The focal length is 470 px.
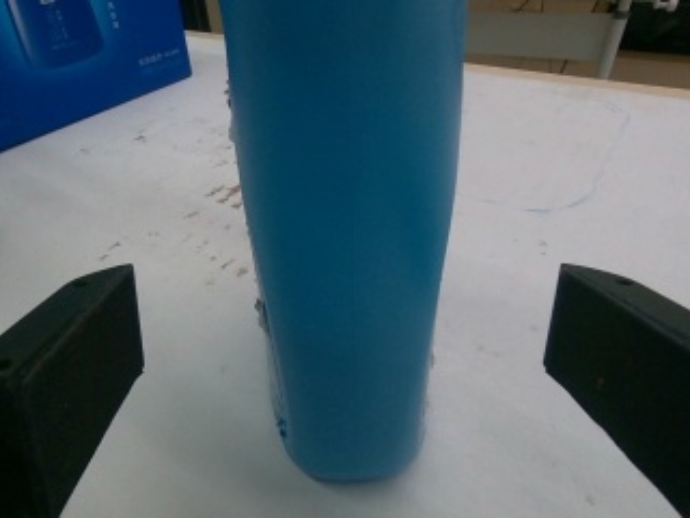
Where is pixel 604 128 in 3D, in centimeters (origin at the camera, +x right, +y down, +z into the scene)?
(17.2, -8.7, 32.8)

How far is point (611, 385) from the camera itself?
0.275 ft

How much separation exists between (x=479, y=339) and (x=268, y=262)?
0.378 ft

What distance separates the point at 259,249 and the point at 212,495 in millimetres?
86

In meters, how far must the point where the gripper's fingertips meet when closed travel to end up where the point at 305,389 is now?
0.027

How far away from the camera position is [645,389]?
0.253ft

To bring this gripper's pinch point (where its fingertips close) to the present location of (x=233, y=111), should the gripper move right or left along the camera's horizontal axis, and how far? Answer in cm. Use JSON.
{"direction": "left", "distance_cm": 1.9}

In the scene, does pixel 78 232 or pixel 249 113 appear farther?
pixel 78 232

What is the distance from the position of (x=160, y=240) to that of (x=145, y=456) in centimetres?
12.3

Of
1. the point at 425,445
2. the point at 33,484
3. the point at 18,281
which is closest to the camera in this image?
the point at 33,484

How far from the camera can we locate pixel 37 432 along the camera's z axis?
0.058 metres

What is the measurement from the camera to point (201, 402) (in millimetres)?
163

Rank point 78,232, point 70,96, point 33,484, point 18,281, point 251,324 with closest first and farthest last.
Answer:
point 33,484 → point 251,324 → point 18,281 → point 78,232 → point 70,96

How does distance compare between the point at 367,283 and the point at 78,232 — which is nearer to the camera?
the point at 367,283

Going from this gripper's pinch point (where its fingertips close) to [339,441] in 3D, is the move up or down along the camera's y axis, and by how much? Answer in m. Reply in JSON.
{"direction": "down", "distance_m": 0.042}

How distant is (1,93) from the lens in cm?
32.3

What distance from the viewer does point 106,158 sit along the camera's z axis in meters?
0.321

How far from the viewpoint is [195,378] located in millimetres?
171

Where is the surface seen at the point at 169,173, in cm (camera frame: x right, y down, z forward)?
(-11.6, -5.6, 29.9)

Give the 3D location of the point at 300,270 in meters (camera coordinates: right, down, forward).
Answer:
(-0.009, 0.002, 0.093)

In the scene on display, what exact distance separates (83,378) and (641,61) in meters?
2.476

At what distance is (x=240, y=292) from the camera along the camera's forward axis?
20.8 centimetres

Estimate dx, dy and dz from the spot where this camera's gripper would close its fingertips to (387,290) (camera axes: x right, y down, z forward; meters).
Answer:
(0.010, 0.000, -0.016)

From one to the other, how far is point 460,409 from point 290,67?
128 mm

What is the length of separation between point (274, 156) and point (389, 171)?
0.80 inches

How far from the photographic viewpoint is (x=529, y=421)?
0.157 meters

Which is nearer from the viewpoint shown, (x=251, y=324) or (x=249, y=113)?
(x=249, y=113)
